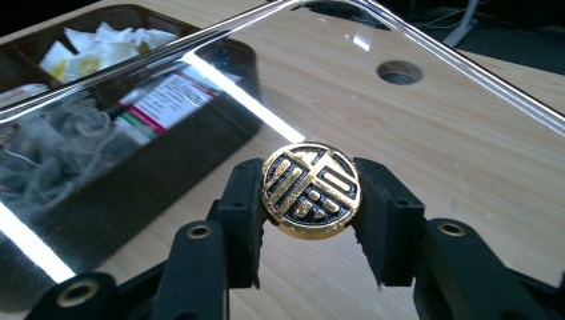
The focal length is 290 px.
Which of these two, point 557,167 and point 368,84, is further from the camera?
point 368,84

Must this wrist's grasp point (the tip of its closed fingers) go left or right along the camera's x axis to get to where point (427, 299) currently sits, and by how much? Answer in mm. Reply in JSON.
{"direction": "right", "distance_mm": 25}

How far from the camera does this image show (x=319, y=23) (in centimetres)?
42.0

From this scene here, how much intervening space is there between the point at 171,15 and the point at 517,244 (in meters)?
0.533

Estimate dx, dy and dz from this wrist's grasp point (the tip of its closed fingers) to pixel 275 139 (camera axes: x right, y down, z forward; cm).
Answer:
(-1.5, -2.5, 15.6)

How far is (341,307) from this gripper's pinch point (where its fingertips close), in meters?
0.103

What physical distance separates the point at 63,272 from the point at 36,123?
11.1 cm

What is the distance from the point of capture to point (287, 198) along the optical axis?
0.293ft

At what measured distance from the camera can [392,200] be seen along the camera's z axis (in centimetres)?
7.3

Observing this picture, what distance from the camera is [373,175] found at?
0.088 m

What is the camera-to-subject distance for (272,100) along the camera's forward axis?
1.006 ft

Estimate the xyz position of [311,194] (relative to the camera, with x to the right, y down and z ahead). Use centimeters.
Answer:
(0.9, 1.1, 9.0)

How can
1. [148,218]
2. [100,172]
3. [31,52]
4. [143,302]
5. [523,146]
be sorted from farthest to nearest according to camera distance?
[31,52] → [523,146] → [148,218] → [100,172] → [143,302]

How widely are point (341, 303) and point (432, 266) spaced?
12.6 centimetres

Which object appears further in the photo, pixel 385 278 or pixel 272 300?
pixel 272 300

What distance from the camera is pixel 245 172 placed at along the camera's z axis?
9.2 centimetres

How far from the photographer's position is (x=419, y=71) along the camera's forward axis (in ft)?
1.065

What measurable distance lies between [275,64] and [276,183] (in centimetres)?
28.7

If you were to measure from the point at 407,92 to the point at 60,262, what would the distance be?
0.321m

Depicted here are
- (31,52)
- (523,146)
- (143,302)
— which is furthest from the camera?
(31,52)

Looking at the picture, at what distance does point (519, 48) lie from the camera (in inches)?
63.55

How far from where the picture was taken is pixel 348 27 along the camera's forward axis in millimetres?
405

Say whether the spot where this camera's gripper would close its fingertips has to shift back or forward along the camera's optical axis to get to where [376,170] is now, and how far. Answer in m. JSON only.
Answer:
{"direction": "back", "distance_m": 0.021}

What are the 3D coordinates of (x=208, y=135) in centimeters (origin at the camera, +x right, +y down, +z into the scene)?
(-5.6, -1.9, 22.3)

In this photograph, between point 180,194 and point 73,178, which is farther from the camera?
point 180,194

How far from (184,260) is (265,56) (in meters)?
0.343

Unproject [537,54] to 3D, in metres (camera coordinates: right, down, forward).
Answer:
(1.390, -0.575, 1.566)
